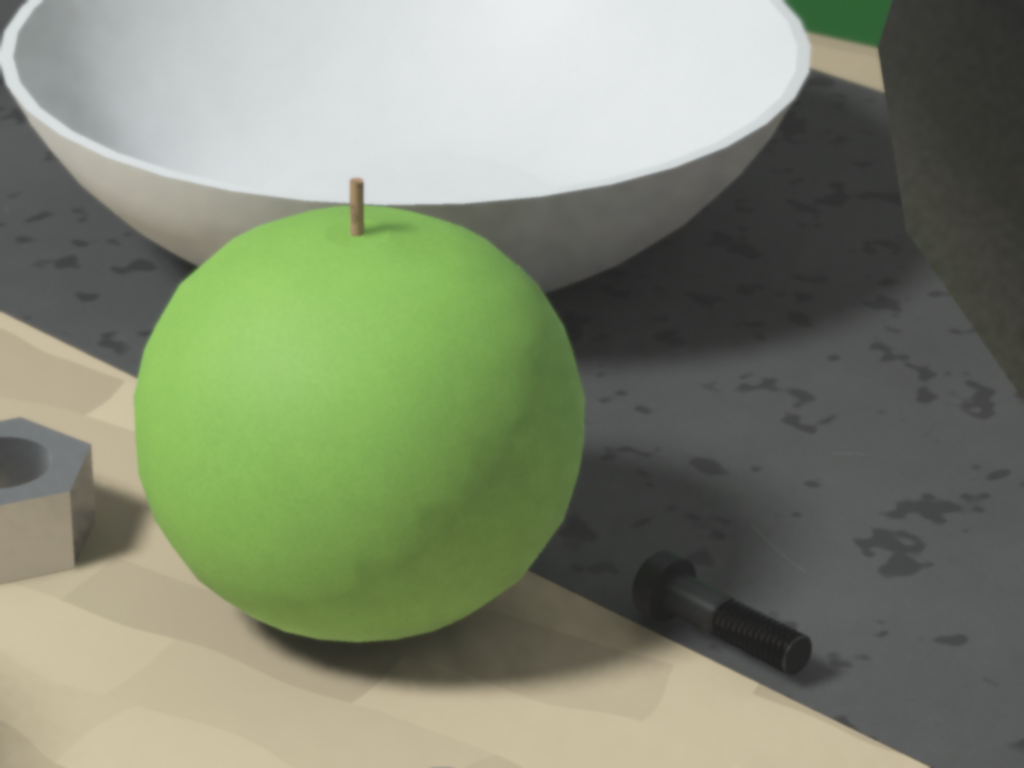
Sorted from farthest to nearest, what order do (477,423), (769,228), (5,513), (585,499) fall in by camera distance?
(769,228) → (585,499) → (5,513) → (477,423)

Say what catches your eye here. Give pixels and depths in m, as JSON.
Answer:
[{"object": "bolt", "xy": [716, 613], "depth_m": 0.561}]

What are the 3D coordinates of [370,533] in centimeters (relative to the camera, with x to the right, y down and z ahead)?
(-2.4, 2.5, 52.7)

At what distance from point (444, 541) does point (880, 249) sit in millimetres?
219

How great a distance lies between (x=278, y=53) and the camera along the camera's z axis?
76.8 centimetres

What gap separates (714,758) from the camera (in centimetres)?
53.5

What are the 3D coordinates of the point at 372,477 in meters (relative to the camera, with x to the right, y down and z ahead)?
(-0.023, 0.016, 0.523)

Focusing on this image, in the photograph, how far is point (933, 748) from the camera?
53.8 cm

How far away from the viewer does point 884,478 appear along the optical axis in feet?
2.043

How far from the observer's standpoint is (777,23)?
71.8cm

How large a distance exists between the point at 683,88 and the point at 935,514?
0.168m

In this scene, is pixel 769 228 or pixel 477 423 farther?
pixel 769 228

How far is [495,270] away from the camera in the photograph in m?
0.547

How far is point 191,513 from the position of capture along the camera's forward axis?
53.7cm

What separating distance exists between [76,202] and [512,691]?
9.15 inches

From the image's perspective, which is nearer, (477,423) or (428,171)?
(477,423)

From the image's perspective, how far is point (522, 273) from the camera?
557 mm

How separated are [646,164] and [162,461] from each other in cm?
22.4
